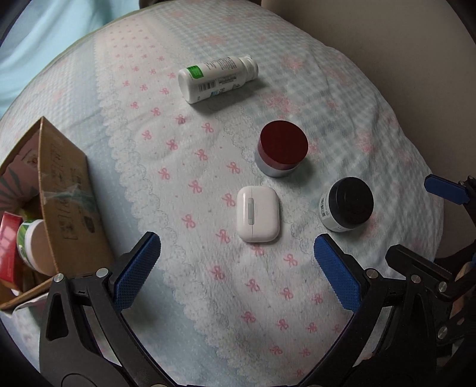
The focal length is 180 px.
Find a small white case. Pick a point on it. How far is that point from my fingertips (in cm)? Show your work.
Where the fingertips would meet: at (237, 230), depth ≈ 13.1 cm
Small white case: at (256, 203), depth ≈ 18.3 cm
Forward = object depth - fingertip depth = 18.3 - 13.1 = 5.2 cm
Right of the fingertips ≈ 1.9 cm
Down from the fingertips ≈ -1.4 cm
Straight-line distance = √(forward² + right² + down²) = √(5.2² + 1.9² + (-1.4)²) = 5.7 cm
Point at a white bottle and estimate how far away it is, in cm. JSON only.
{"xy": [202, 81], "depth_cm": 19.1}
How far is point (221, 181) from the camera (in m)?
0.202
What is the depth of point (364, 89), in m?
0.276
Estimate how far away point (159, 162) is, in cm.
20.1
